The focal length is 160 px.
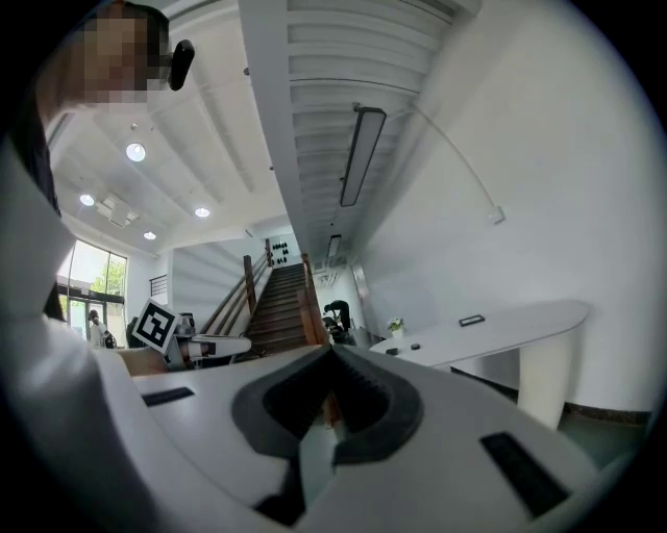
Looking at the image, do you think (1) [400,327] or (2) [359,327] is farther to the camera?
(2) [359,327]

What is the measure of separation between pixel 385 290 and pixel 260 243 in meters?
4.478

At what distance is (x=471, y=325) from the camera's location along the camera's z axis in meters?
0.744

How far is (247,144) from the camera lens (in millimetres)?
3399

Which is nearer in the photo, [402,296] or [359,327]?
[402,296]

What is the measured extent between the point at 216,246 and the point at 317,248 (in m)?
2.331

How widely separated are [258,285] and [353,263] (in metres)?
2.640

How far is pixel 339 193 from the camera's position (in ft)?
7.332

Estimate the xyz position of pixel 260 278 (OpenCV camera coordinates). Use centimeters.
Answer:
(-207.2, 31.7, 406.0)

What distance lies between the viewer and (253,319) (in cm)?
286.4

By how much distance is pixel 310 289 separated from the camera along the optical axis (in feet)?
4.598

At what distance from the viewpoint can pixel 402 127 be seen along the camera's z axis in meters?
1.289

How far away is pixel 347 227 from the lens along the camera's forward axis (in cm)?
338.8

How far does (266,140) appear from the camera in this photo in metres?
0.961

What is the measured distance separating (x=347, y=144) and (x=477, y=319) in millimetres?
1943

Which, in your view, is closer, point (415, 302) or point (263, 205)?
point (415, 302)

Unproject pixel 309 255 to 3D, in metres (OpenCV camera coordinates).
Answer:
(-0.683, -0.292, 3.985)
